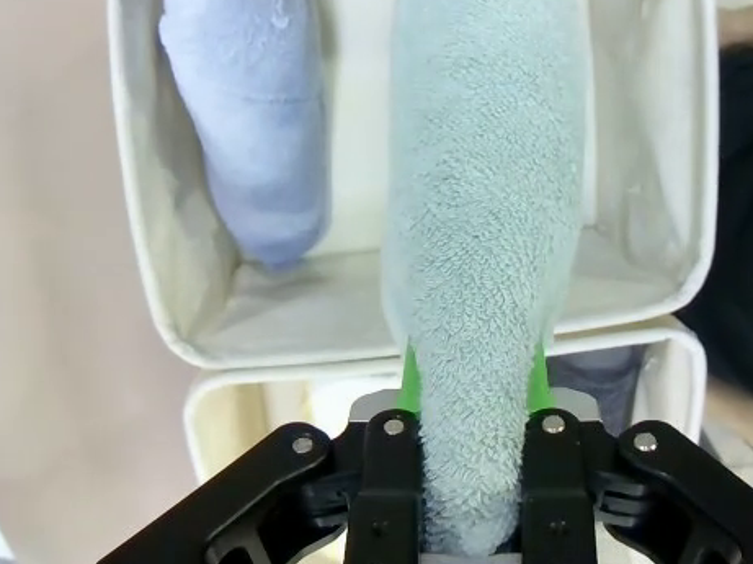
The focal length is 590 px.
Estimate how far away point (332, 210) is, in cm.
39.1
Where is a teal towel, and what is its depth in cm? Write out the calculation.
Pixel: (489, 69)
Edge pixels: (388, 214), (579, 223)
Size in the image = √((579 − 388)² + (223 − 214)²) = 191 px
Actual size ≈ 4.8 cm
Depth = focal length × actual size ÷ size in the image = 590 × 4.8 ÷ 191 = 14.8 cm
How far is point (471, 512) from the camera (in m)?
0.092
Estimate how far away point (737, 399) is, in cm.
47.8
